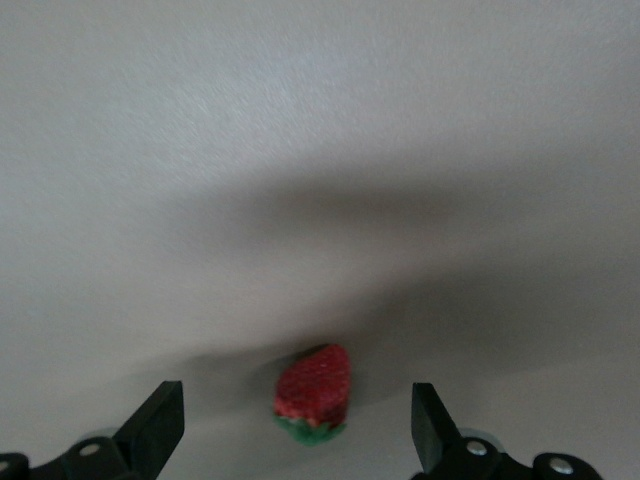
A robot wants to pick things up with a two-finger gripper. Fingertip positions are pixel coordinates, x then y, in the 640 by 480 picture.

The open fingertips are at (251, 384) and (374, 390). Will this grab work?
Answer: Yes

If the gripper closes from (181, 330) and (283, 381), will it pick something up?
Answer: No

